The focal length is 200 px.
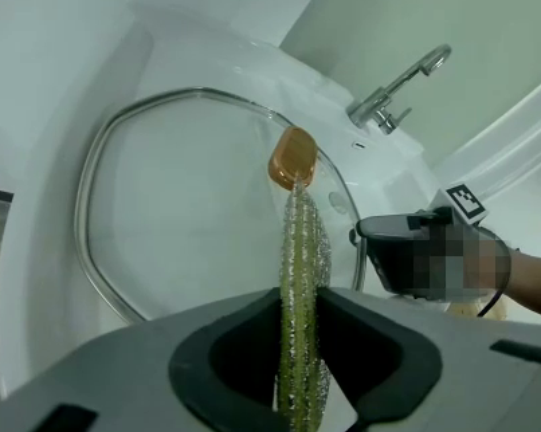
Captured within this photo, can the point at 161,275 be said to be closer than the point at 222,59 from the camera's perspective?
Yes

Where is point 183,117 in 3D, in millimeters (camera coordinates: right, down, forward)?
(-93, -100, 191)

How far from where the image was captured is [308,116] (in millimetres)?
340

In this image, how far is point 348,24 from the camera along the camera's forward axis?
35.6 cm

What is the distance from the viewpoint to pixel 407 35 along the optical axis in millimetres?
371

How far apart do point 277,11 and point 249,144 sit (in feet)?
0.831

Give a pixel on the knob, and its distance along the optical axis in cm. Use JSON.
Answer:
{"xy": [387, 121], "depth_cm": 39.3}

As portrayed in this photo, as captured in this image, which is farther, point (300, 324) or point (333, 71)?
point (333, 71)

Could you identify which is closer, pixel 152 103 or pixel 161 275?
pixel 161 275

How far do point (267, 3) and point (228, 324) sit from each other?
0.405 meters

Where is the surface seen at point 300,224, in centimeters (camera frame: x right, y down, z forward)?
(1.6, 0.5, 10.8)

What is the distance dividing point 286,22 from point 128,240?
388 mm

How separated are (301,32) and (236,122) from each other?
37.8 cm

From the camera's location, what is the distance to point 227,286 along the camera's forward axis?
142mm

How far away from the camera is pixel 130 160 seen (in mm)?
144

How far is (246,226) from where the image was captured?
172 millimetres

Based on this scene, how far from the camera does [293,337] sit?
0.086 m

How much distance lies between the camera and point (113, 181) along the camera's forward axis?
13.1cm
